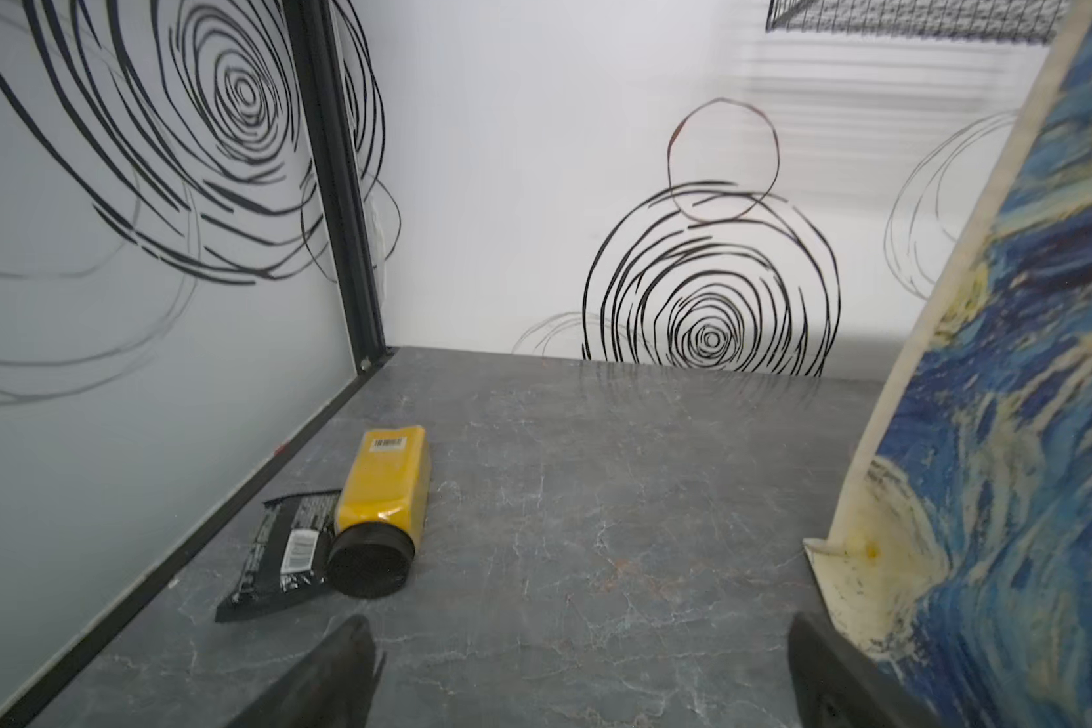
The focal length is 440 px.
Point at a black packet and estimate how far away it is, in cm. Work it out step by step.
Position in the image: (284, 566)
Endpoints: (270, 612), (284, 496)
Apparent span = √((284 - 270)² + (612 - 496)²) = 117 px
Physical span ≈ 6.9 cm
Distance = focal length · physical span / apparent span = 440 · 6.9 / 117 = 25.9 cm
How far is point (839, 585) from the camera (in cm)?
25.9
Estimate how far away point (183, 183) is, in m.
0.321
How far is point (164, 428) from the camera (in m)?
0.314
